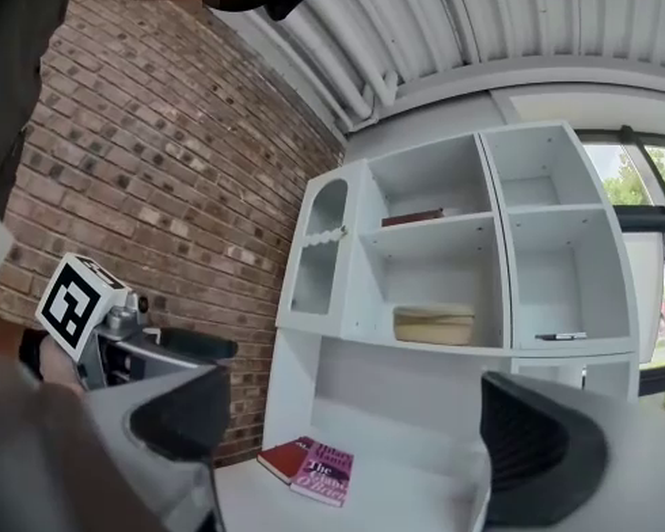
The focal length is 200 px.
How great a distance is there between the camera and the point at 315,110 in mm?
1144

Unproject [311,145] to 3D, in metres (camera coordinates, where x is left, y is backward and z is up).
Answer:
(0.134, -1.108, 0.693)

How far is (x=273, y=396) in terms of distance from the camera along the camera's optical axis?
0.649 metres

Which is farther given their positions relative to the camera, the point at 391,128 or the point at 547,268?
the point at 391,128

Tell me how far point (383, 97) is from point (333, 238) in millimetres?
919

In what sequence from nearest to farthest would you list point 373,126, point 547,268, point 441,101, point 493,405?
1. point 493,405
2. point 547,268
3. point 441,101
4. point 373,126

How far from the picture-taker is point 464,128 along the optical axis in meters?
0.879

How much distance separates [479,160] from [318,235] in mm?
574

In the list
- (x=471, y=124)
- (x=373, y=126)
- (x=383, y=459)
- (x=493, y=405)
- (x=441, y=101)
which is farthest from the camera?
(x=373, y=126)

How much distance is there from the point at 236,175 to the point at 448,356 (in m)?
1.045

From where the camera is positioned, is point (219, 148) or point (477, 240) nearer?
point (477, 240)

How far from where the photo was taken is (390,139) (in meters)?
1.178

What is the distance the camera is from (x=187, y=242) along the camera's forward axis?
2.014 ft

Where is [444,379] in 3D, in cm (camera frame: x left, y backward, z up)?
(-38.4, -59.3, -39.9)

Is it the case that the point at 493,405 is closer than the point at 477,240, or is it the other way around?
the point at 493,405

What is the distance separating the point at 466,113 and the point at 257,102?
114.2cm

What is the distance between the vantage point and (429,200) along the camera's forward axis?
773 millimetres

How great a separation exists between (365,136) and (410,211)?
88.0 centimetres

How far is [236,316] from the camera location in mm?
728

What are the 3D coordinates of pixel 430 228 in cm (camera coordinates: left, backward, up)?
(-26.4, -51.3, 10.4)

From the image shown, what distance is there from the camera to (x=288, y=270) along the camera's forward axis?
2.517 ft

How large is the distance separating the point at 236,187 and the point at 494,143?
92.0cm

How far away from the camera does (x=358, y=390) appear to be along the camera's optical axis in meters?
0.773
